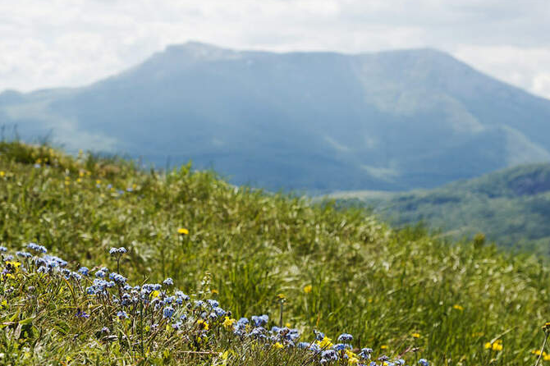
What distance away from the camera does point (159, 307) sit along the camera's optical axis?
10.9 feet

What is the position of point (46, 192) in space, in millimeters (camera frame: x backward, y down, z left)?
(-7417, 130, 3010)

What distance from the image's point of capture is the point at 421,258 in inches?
324

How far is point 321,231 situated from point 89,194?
3.39m

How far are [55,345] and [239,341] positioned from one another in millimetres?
1012

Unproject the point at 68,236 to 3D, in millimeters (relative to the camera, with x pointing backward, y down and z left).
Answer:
(-6182, 597, 2272)

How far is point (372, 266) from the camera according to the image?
7155 millimetres

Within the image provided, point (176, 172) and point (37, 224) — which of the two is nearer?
point (37, 224)

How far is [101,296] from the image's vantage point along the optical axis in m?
3.42

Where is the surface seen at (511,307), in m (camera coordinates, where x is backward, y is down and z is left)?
(-7.40, 1.68, -3.19)

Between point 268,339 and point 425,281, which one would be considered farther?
point 425,281

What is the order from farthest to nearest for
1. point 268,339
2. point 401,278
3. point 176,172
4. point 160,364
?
1. point 176,172
2. point 401,278
3. point 268,339
4. point 160,364

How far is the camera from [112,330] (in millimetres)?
3049

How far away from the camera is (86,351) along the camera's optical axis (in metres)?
2.63

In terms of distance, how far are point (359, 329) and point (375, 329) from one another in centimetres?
24

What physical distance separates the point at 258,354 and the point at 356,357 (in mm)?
675

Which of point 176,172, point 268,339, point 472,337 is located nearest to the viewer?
point 268,339

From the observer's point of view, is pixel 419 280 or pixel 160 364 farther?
pixel 419 280

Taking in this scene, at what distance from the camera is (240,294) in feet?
16.7

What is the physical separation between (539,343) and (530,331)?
0.23 m

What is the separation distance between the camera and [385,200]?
13417mm

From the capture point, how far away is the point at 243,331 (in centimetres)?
322

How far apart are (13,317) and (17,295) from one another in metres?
0.47
